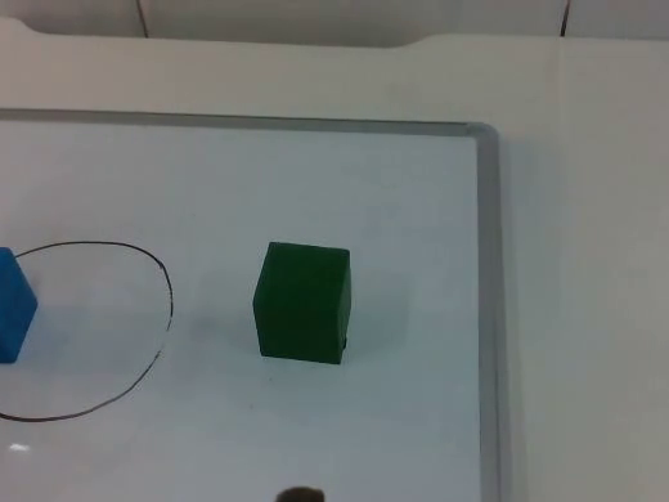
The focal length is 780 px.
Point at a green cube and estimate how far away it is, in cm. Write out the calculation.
Position in the image: (301, 301)
Endpoints: (296, 359), (308, 245)
Size in pixels = sqrt((308 - 296)^2 + (359 - 245)^2) = 115 px
Real size: about 6.8 cm
Distance from the camera = focal length * real size / size in pixels = 780 * 6.8 / 115 = 46.1 cm
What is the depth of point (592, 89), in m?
0.649
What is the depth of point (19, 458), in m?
0.439
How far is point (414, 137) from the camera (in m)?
0.611
